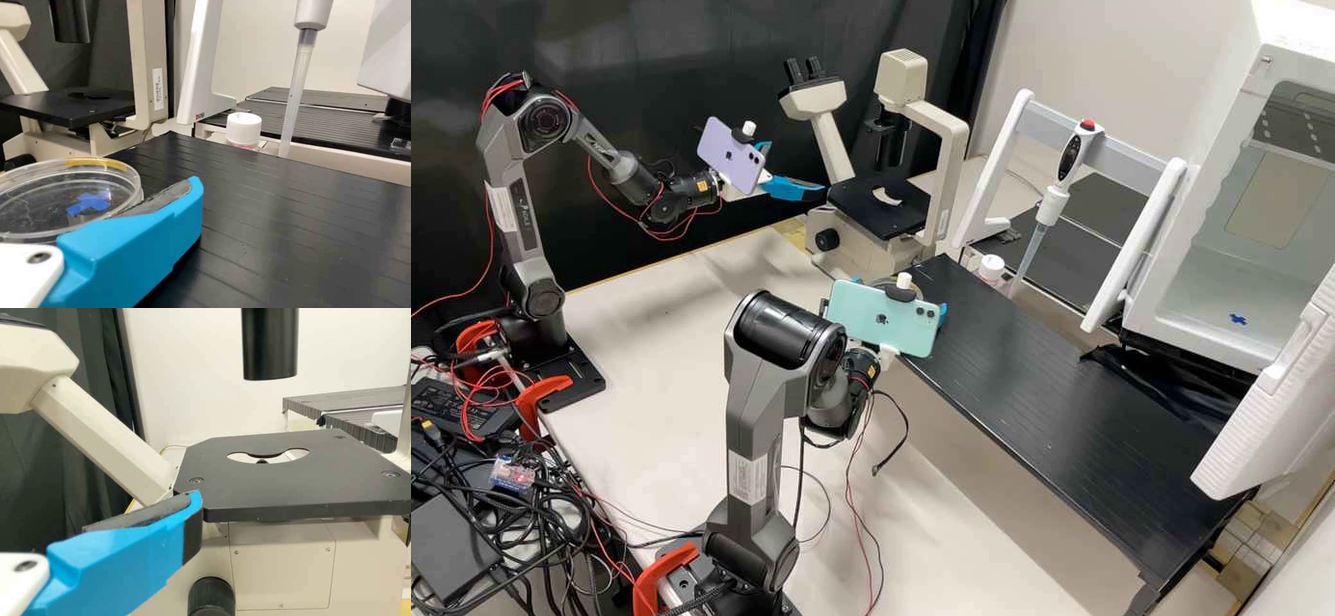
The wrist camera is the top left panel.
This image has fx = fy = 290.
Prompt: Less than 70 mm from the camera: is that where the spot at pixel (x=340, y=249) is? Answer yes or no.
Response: no

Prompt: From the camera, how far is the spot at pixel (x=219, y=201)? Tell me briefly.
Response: It's 208 mm away.

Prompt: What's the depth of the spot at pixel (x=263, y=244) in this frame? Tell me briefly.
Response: 164 mm from the camera.

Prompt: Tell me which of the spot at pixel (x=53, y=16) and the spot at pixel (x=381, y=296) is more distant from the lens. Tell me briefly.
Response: The spot at pixel (x=53, y=16), by depth.

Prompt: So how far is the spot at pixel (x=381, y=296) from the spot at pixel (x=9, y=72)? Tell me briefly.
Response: approx 627 mm

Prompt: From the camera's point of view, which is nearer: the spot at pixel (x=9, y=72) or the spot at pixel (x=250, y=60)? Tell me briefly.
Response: The spot at pixel (x=9, y=72) is the nearer one.

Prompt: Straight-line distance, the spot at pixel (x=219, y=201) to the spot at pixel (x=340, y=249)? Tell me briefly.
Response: Roughly 82 mm.

